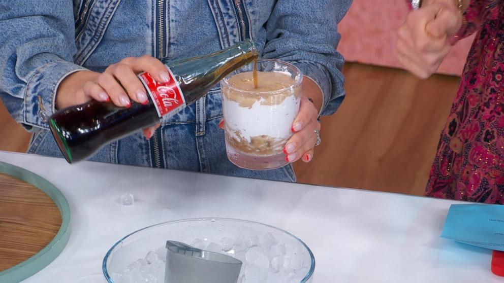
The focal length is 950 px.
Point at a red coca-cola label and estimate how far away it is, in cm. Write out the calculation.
Pixel: (164, 94)
Endpoints: (143, 72), (180, 110)
Apparent size = sqrt((180 - 143)^2 + (110 - 72)^2) = 53 px
Actual size: about 5.5 cm
Depth = focal length * actual size / apparent size = 950 * 5.5 / 53 = 98.6 cm
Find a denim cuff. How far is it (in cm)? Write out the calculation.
Pixel: (44, 92)
Endpoints: (26, 128), (62, 60)
Apparent size = sqrt((62 - 26)^2 + (128 - 60)^2) = 77 px
Actual size: about 9.1 cm
Depth = focal length * actual size / apparent size = 950 * 9.1 / 77 = 112.3 cm
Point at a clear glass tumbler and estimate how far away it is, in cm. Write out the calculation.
Pixel: (260, 113)
Endpoints: (249, 169), (271, 60)
Apparent size = sqrt((271 - 249)^2 + (169 - 60)^2) = 111 px
Actual size: about 12.1 cm
Depth = focal length * actual size / apparent size = 950 * 12.1 / 111 = 103.6 cm
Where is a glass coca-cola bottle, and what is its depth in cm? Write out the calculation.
Pixel: (137, 117)
Endpoints: (58, 144), (256, 48)
Apparent size = sqrt((256 - 58)^2 + (144 - 48)^2) = 220 px
Actual size: about 23.4 cm
Depth = focal length * actual size / apparent size = 950 * 23.4 / 220 = 101.0 cm
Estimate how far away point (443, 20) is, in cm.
111.9
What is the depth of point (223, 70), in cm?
106.3
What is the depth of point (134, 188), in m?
1.154
